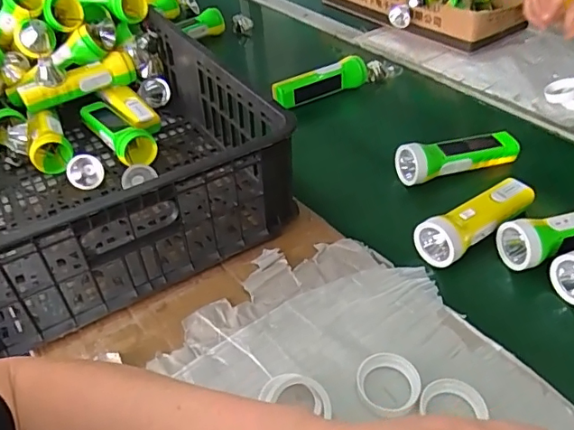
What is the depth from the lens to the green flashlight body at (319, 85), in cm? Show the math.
Edges: (274, 100), (367, 66)
True size across the view: about 15.5 cm
Size in the image = sqrt((367 - 274)^2 + (100 - 66)^2) = 99 px
Focal length: about 510 px
Depth = focal length * true size / size in the image = 510 * 15.5 / 99 = 79.8 cm
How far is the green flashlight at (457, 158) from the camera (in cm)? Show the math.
Edges: (395, 170), (518, 142)
True size across the view: about 16.3 cm
Size in the image = sqrt((518 - 395)^2 + (170 - 142)^2) = 126 px
Depth = focal length * true size / size in the image = 510 * 16.3 / 126 = 66.0 cm
